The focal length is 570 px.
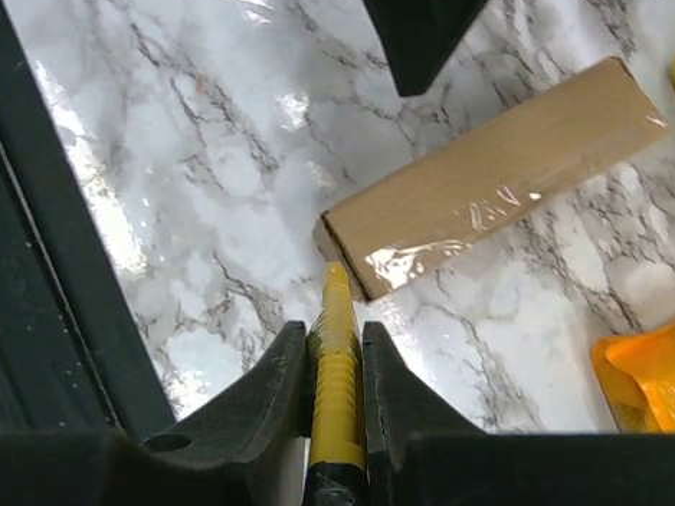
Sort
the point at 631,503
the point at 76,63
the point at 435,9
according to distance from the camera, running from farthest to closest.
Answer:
the point at 76,63 → the point at 435,9 → the point at 631,503

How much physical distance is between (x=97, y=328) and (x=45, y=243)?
62 millimetres

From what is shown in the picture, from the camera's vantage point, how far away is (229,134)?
1.190ft

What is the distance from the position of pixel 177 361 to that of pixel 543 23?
1.094 ft

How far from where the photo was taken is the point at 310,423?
12.1 centimetres

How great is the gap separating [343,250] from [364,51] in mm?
166

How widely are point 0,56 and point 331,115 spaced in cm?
20.5

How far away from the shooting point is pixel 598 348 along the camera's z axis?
36.7 centimetres

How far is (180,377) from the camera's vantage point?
357 millimetres

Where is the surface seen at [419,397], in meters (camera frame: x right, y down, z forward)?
(0.014, 0.024, 0.092)

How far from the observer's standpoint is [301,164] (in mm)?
367

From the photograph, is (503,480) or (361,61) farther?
(361,61)

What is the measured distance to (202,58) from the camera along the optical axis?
1.187 feet

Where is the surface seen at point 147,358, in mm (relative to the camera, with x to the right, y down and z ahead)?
(-118, 66, 357)

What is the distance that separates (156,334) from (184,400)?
0.04 metres

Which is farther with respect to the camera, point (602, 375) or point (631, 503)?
point (602, 375)

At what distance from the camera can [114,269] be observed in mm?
355

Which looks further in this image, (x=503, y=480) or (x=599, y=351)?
(x=599, y=351)

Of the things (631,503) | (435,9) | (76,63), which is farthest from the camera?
(76,63)

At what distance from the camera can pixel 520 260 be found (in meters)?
0.38

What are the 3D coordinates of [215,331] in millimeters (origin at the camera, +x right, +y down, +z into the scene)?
(-77, 50, 360)

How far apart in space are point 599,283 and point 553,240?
4.6cm

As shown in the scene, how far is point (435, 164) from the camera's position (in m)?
0.28
